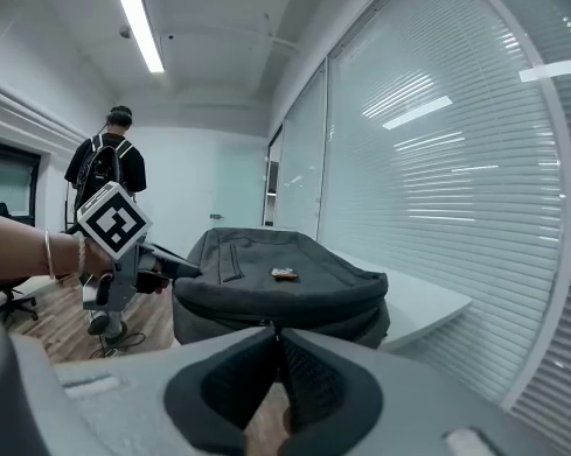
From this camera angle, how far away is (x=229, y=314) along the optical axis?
0.136m

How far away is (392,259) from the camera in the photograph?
0.611 metres

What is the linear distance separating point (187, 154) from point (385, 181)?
10.504 feet

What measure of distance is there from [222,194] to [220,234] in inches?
110.11

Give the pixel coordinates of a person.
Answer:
[136,166]

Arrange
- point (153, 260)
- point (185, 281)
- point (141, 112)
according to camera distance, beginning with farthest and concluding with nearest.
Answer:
point (141, 112) > point (153, 260) > point (185, 281)

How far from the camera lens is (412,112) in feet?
1.761

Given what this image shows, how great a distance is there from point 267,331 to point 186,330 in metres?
0.097

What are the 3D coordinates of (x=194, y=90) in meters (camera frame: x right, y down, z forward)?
(-1.722, -2.700, 2.732)

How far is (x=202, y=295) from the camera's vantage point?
5.58 inches

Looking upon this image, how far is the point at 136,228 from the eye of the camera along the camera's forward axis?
0.599 ft

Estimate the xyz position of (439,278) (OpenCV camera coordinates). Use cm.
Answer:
(46.9, 14.4, 42.6)

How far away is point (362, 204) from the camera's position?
2.639 ft

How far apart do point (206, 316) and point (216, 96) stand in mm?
4010

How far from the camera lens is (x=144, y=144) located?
8.240 ft

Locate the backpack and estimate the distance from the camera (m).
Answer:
(280, 276), 0.299 m

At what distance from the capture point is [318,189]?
48.33 inches

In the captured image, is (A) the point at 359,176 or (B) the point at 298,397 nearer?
(B) the point at 298,397

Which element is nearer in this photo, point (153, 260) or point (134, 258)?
point (134, 258)
